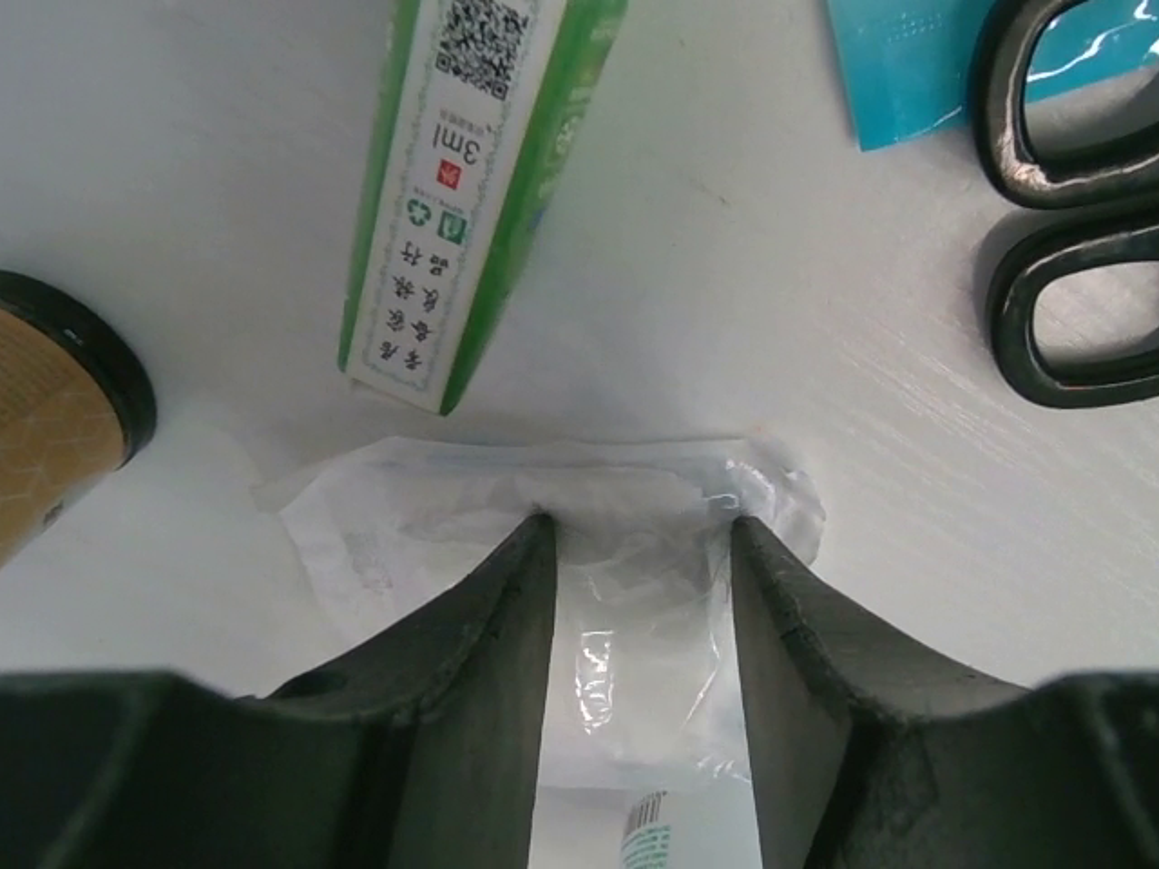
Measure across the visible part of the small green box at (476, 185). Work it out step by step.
True span: about 1.9 cm
Edges: (372, 145), (542, 211)
Apparent span = sqrt((542 - 372)^2 + (211 - 145)^2) = 182 px
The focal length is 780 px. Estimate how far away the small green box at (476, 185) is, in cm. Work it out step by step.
Depth = focal length * true span / apparent span = 780 * 1.9 / 182 = 8.1 cm
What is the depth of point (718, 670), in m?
0.163
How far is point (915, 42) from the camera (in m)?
0.095
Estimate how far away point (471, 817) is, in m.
0.073
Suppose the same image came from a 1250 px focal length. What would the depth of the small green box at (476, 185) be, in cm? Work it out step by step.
Depth = focal length * true span / apparent span = 1250 * 1.9 / 182 = 13.0 cm
